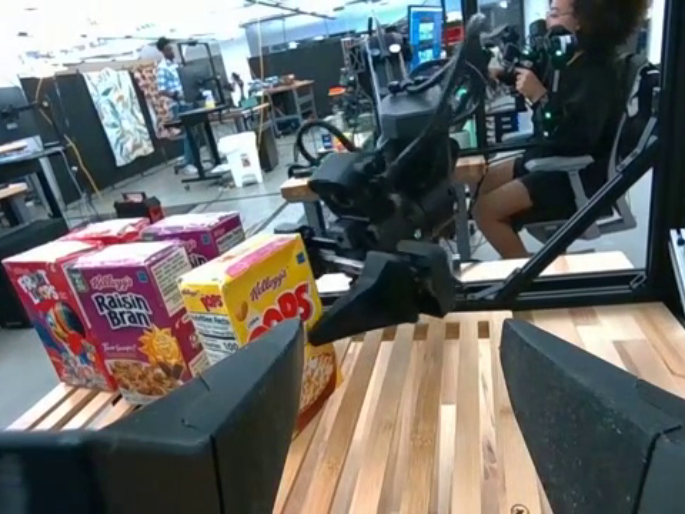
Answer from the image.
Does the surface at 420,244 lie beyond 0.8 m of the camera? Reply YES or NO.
NO
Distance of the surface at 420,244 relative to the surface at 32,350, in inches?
Between the surface at 32,350 and the surface at 420,244, the distance is 119.4 in.
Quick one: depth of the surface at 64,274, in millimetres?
The range from the camera to the surface at 64,274 is 340 mm.
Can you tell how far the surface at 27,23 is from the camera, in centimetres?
From the lens, the surface at 27,23 is about 428.9 cm away.
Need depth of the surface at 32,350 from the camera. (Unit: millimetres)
The surface at 32,350 sits 2694 mm from the camera.
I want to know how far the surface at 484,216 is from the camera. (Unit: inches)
The z-distance from the camera to the surface at 484,216 is 81.8 in.
